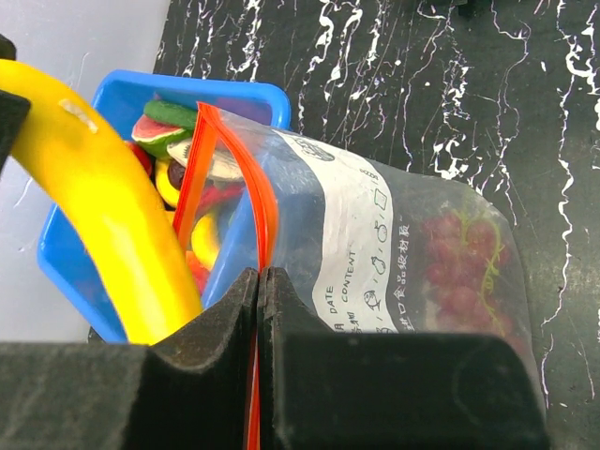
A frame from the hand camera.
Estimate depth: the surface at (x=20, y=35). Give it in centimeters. 60.5 cm
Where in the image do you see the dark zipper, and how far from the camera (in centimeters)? Dark zipper not visible
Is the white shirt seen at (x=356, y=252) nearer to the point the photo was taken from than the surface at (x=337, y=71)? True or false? Not found
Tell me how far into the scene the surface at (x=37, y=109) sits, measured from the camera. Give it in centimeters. 13.8 cm
